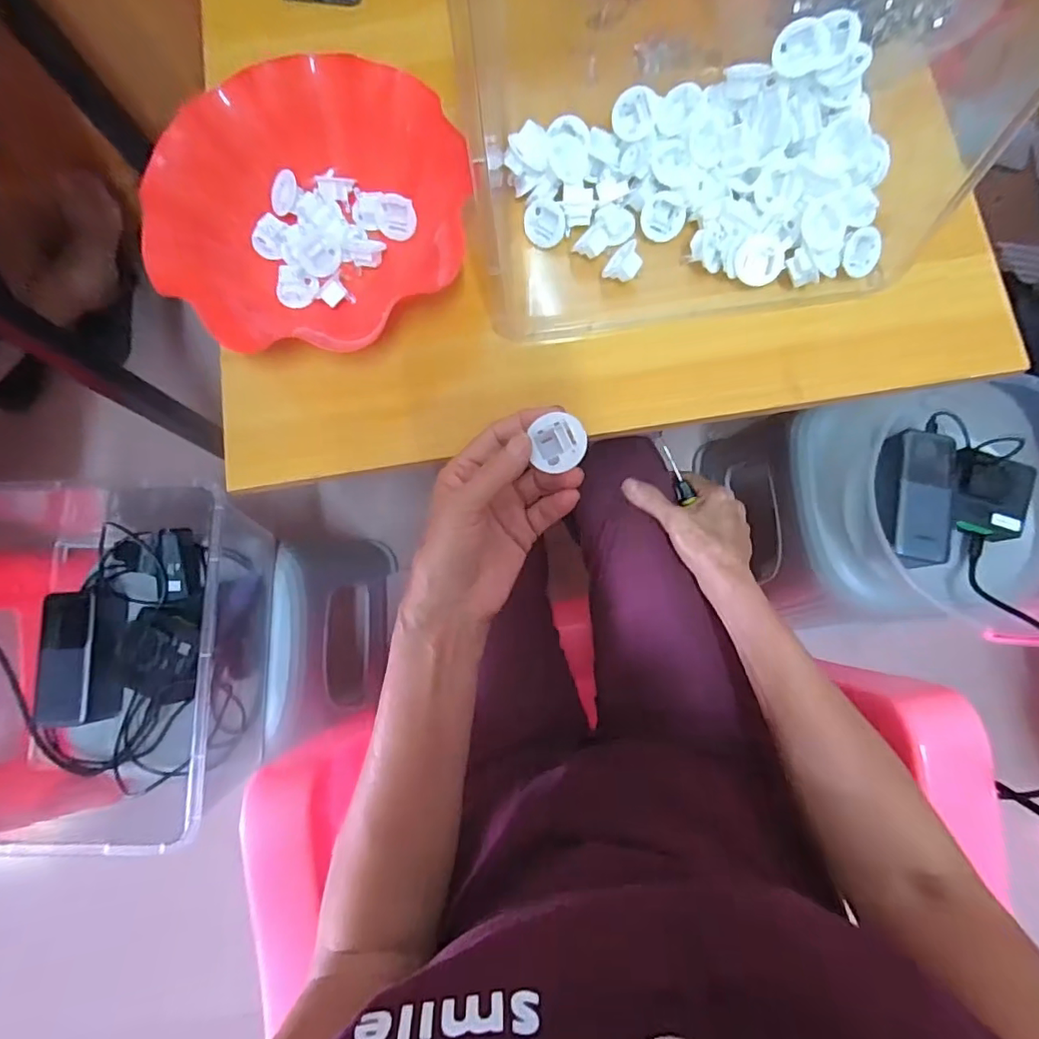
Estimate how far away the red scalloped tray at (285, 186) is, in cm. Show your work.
Endpoints: (140, 195), (472, 195)
Physical span ≈ 24.9 cm
Span in pixels = 472 - 140 = 332 px
Focal length ≈ 560 px
Distance from the camera = focal length · physical span / span in pixels = 560 · 24.9 / 332 = 42.0 cm
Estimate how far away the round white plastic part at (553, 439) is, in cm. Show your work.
Endpoints: (557, 411), (557, 474)
Physical span ≈ 3.5 cm
Span in pixels = 474 - 411 = 63 px
Distance from the camera = focal length · physical span / span in pixels = 560 · 3.5 / 63 = 31.1 cm
